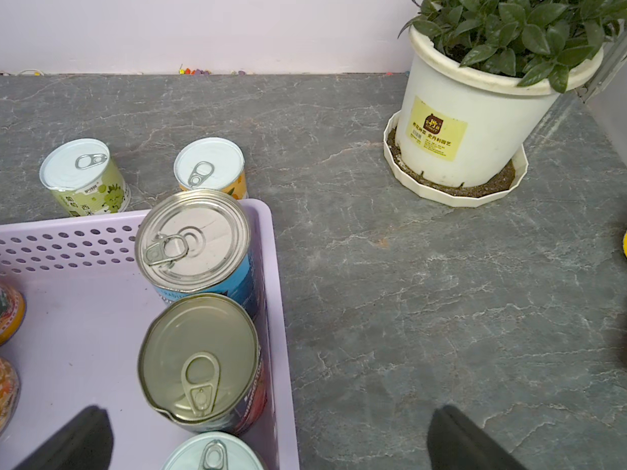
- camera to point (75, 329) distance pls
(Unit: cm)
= 30.4
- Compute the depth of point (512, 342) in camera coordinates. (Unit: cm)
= 33.9
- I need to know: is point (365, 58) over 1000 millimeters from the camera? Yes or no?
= No
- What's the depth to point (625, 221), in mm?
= 427
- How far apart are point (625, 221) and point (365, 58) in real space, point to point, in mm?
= 377
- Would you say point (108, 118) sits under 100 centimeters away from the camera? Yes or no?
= Yes
